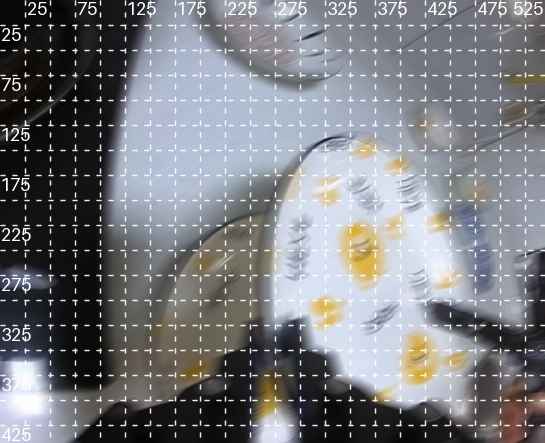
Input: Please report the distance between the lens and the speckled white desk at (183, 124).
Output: 21.9 centimeters, roughly.
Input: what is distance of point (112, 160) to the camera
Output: Depth: 17.4 centimeters.
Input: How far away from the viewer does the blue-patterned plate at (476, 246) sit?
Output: 50.4 centimeters.
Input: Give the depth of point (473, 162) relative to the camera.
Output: It's about 83.8 centimeters away.
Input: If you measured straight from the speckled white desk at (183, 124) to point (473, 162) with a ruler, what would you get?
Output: About 97.7 centimeters apart.
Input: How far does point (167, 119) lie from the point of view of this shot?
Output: Close to 21.2 centimeters.
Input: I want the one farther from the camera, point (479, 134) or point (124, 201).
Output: Farther: point (479, 134)
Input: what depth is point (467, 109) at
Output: Its depth is about 63.3 centimeters.
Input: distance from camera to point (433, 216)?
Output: 21.3 centimeters or so.
